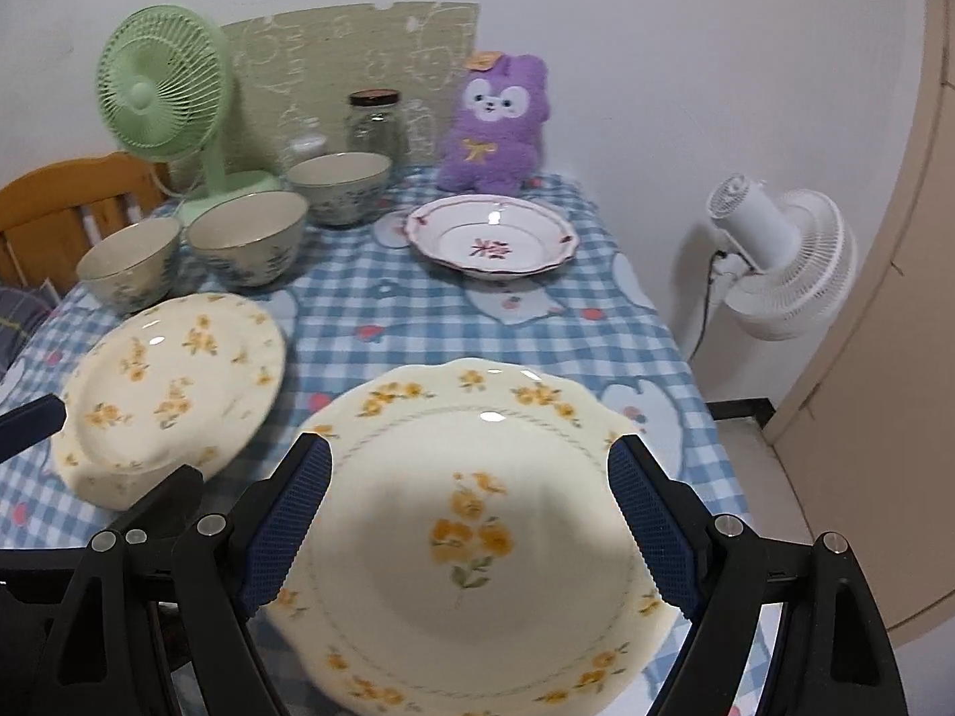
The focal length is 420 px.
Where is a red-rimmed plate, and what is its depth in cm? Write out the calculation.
Pixel: (484, 236)
Opposite edges: (405, 226), (576, 248)
Size in pixels = √((576 − 405)² + (248 − 226)²) = 172 px
Physical size ≈ 17.2 cm
Depth = focal length × physical size ÷ size in pixels = 420 × 17.2 ÷ 172 = 42.0 cm
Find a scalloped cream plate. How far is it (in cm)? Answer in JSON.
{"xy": [470, 588], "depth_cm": 17.9}
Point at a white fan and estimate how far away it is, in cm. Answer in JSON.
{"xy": [787, 279], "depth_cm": 50.5}
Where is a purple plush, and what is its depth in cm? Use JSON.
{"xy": [492, 142], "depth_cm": 50.6}
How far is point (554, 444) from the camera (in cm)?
24.3
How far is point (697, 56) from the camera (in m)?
0.503
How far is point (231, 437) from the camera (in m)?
0.205
